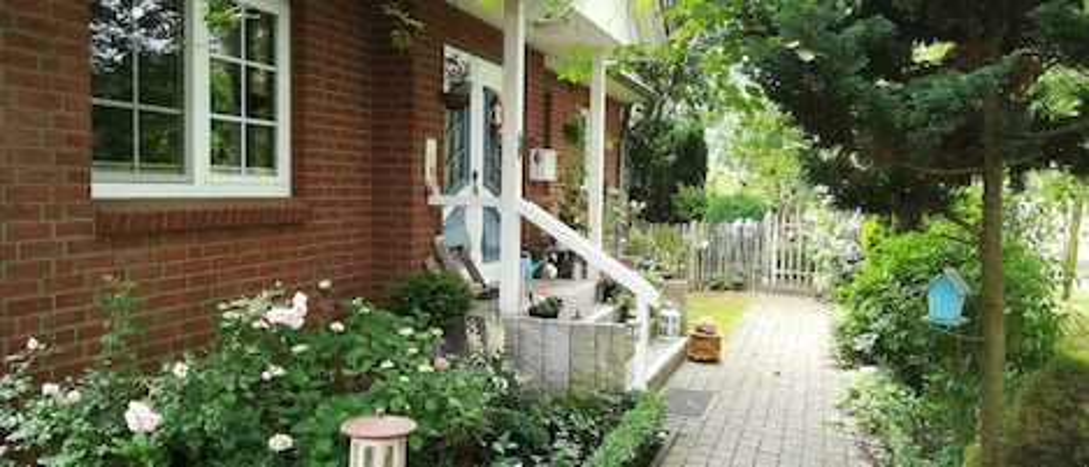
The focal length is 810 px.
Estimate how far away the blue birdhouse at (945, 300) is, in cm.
422.3
